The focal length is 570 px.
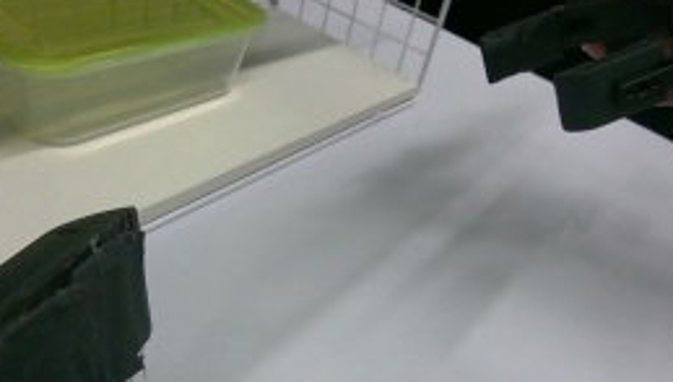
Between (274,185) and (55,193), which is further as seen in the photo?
(274,185)

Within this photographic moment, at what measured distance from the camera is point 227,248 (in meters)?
0.268

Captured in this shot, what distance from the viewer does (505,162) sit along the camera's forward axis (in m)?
0.395

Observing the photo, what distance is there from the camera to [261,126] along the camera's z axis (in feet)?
1.095

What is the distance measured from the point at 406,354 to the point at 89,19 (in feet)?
0.838

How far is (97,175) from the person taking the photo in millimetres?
267

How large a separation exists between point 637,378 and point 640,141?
0.289 metres

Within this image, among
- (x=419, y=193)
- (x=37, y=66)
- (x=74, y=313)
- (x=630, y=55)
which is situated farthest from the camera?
(x=419, y=193)

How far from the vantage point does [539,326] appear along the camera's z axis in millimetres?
271

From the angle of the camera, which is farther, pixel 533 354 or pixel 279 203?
pixel 279 203

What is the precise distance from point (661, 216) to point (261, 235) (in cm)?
28.5

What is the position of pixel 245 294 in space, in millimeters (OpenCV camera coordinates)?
(-39, 46, 247)

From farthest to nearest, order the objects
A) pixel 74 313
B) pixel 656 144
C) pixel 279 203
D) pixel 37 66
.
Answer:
1. pixel 656 144
2. pixel 279 203
3. pixel 37 66
4. pixel 74 313

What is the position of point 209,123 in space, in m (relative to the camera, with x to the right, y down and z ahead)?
(-0.071, -0.038, 0.323)

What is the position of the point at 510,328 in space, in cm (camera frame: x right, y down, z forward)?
(8.4, 6.6, 26.4)

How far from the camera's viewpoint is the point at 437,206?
1.094 ft

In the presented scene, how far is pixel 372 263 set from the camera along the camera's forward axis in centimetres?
28.1

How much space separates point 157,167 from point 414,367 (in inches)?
6.11

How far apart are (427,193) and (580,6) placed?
13.2 centimetres

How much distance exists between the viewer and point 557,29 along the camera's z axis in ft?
0.898

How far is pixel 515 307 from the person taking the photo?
0.277 meters

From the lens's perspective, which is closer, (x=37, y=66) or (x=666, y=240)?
(x=37, y=66)

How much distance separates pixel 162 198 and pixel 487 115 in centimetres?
28.1
